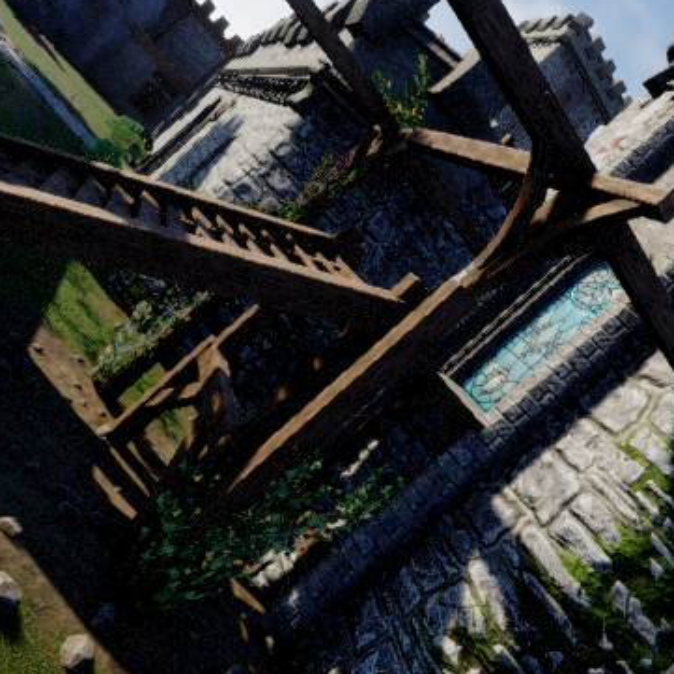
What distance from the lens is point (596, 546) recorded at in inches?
299

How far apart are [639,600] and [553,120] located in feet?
18.7

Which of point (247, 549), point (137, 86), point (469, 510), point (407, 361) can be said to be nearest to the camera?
point (407, 361)

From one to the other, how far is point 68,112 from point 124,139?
16.7ft

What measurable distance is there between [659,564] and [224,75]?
40043 mm

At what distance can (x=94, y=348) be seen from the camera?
1321 cm

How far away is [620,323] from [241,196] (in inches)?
416

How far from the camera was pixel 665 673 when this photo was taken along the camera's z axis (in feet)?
23.4

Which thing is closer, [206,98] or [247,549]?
[247,549]

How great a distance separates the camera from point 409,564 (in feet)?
29.8

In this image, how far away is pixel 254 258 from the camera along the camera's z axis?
6.93 metres

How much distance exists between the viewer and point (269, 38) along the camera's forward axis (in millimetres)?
30770

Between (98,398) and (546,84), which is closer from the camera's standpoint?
(546,84)

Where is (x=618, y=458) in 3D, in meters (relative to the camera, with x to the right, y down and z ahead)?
(3.74, 1.57, 7.97)

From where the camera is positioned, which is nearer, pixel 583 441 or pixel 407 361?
pixel 407 361

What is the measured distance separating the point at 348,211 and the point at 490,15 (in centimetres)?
1025

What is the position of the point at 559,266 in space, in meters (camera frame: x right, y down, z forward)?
(4.18, -1.37, 11.01)

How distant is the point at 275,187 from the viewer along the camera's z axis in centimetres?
1580

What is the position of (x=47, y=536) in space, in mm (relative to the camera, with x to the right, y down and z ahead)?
(-2890, 1965, 6265)

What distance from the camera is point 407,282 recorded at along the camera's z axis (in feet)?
25.2

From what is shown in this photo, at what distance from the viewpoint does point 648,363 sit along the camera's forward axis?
28.2 feet

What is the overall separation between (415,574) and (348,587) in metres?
1.05

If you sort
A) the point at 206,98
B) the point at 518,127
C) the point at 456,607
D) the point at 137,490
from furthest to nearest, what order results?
the point at 518,127
the point at 206,98
the point at 137,490
the point at 456,607
